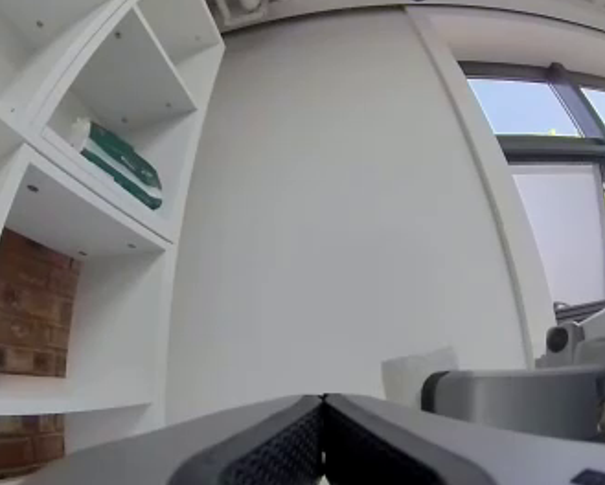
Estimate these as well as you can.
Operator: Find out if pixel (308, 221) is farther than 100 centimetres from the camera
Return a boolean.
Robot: False
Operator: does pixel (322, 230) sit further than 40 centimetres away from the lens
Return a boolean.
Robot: True
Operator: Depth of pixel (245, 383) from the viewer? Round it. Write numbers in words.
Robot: Sixty-nine centimetres.
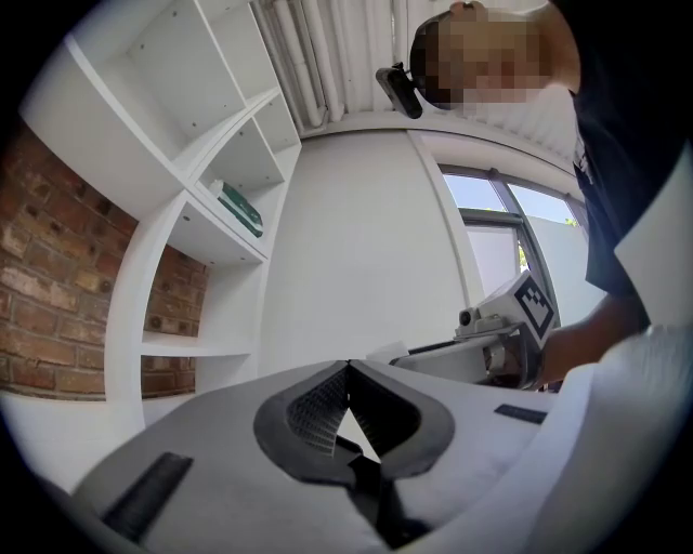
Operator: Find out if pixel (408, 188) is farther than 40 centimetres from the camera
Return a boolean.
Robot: True
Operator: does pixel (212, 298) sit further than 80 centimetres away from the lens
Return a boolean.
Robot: False
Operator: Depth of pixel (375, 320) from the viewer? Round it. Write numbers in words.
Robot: Seventy centimetres.
